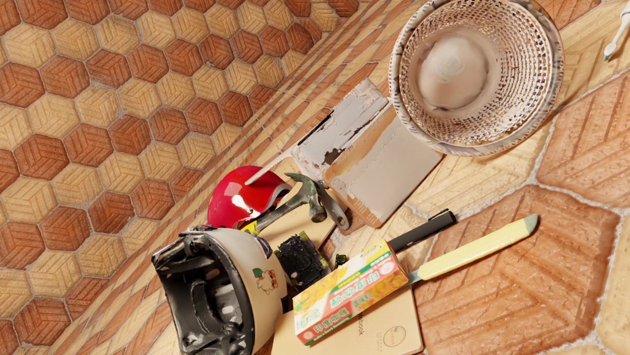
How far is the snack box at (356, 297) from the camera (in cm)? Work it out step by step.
Opposite edges: (294, 324), (397, 259)
Physical span ≈ 15.9 cm
Apparent span = √((397 − 294)² + (324 − 259)²) = 122 px
Focal length ≈ 450 px
Distance = focal length × physical span / apparent span = 450 × 15.9 / 122 = 58.6 cm
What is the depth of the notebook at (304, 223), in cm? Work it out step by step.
Opposite edges: (259, 235), (347, 207)
Physical span ≈ 18.0 cm
Apparent span = √((347 − 259)² + (235 − 207)²) = 92 px
Distance = focal length × physical span / apparent span = 450 × 18.0 / 92 = 88.0 cm
